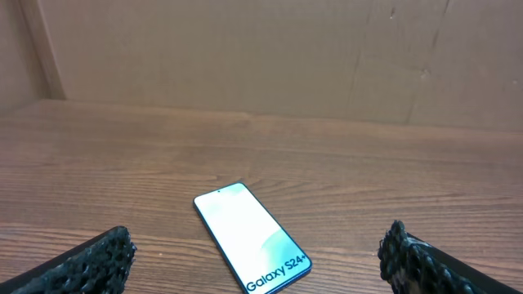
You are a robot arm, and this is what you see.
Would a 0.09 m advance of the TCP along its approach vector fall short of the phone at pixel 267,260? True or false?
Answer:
True.
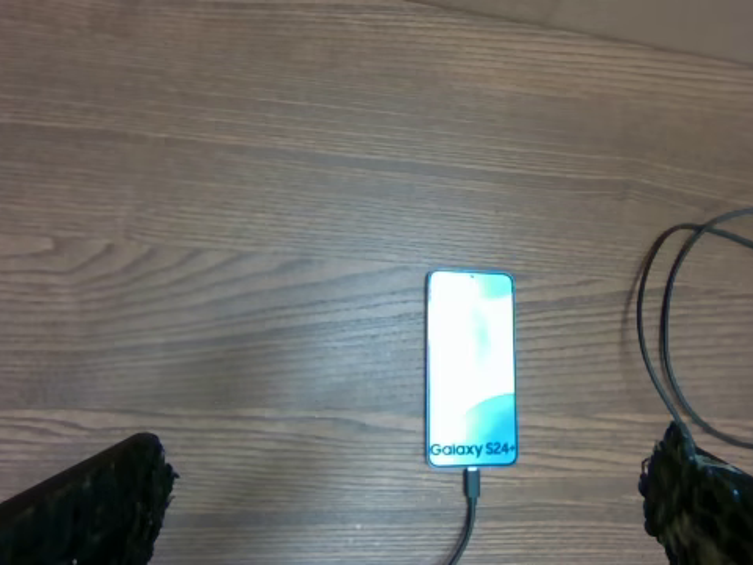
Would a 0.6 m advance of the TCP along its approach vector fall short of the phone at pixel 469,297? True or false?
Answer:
False.
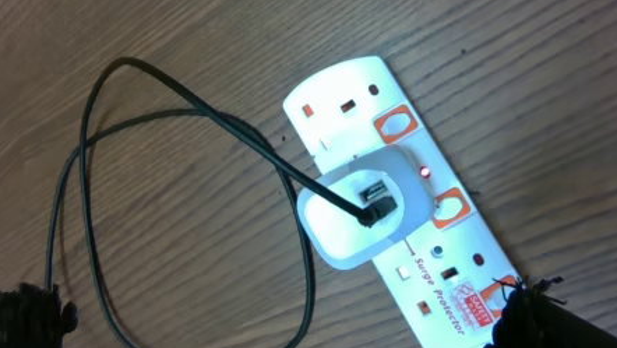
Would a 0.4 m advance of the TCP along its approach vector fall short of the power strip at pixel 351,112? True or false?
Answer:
False.
